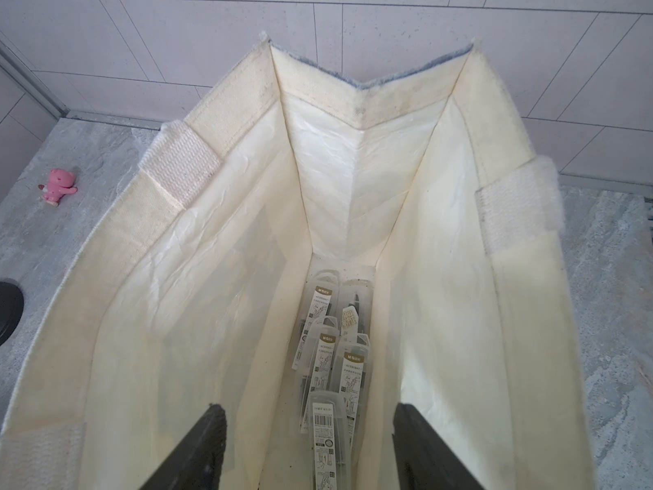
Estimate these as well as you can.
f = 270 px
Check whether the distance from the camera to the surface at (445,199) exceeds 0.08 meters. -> yes
